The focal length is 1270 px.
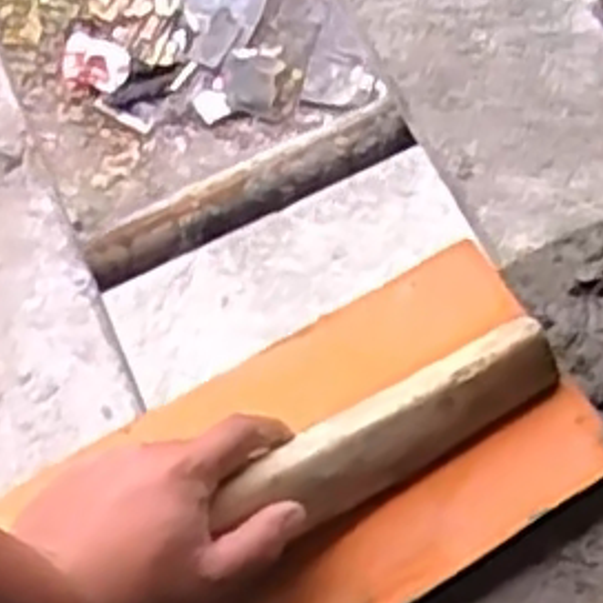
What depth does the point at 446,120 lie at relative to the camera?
2.707ft

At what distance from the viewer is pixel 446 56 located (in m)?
0.863

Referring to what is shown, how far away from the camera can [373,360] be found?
73.5cm

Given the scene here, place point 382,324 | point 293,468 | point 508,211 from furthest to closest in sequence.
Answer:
point 508,211
point 382,324
point 293,468

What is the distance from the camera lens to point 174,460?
602 millimetres

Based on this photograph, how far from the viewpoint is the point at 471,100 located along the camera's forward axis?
84.2 cm

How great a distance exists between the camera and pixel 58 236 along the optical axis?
0.826 m

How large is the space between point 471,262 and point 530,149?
0.417 feet

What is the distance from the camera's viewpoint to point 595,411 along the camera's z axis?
0.670 meters

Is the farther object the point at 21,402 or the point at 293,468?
the point at 21,402

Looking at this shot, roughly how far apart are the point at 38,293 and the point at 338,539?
0.270 metres

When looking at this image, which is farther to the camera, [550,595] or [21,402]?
[21,402]

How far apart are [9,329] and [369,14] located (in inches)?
12.97

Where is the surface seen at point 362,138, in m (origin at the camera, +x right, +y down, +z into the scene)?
(0.044, -0.117, 0.904)

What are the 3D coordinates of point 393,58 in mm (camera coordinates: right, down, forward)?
(63, -168, 864)

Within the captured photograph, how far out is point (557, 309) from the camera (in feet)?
2.389

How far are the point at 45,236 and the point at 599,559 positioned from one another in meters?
0.402

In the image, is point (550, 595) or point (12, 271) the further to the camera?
point (12, 271)

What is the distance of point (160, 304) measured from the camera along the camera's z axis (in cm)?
276.8

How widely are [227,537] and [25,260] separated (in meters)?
0.289

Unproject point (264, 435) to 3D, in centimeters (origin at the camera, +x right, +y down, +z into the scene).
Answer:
(-1.8, 6.6, 65.0)

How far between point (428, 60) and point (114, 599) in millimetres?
449

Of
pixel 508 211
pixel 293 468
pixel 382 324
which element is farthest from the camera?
pixel 508 211
